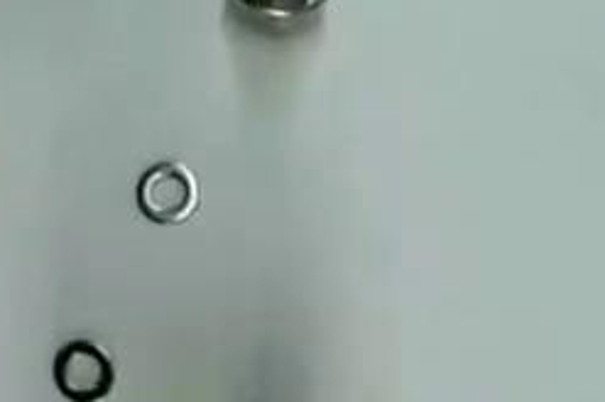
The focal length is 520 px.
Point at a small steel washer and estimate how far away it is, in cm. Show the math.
Pixel: (165, 172)
Edges: (167, 163), (167, 224)
Apparent span = 224 - 163 = 61 px
True span ≈ 1.9 cm
Distance from the camera = focal length × true span / apparent span = 520 × 1.9 / 61 = 16.2 cm
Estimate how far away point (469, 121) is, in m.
0.17
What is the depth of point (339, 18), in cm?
17.4
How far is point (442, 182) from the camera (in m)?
0.16
